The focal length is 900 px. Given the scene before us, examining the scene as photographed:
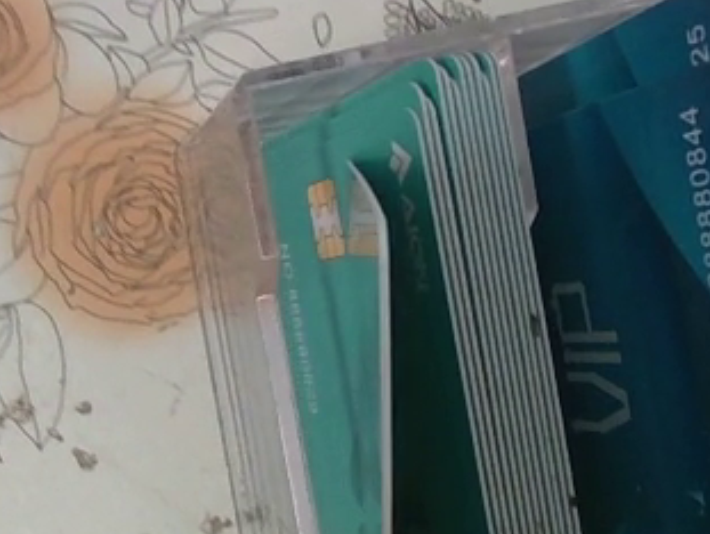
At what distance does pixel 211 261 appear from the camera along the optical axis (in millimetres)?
160

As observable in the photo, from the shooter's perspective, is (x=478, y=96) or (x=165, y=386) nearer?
(x=478, y=96)

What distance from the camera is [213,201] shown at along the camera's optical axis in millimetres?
160

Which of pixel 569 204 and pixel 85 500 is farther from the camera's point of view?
pixel 85 500

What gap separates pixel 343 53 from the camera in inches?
6.08

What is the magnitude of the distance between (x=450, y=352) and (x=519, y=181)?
0.82 inches

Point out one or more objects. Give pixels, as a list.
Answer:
- thin teal credit card [386,405]

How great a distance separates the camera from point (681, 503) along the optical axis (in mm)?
100

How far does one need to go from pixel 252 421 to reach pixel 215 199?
0.040 metres

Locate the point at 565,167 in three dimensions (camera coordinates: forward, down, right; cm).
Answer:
(11.3, -1.2, 2.6)

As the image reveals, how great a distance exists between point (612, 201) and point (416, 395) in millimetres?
33

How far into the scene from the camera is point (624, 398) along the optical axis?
0.350 ft

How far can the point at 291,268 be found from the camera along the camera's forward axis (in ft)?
0.380

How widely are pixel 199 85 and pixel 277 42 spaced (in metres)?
0.016

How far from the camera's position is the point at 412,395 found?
107 mm

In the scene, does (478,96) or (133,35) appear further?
(133,35)

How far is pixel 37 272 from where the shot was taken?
16.2 centimetres

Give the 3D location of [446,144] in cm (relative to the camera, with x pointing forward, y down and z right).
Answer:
(10.2, -1.4, 1.0)
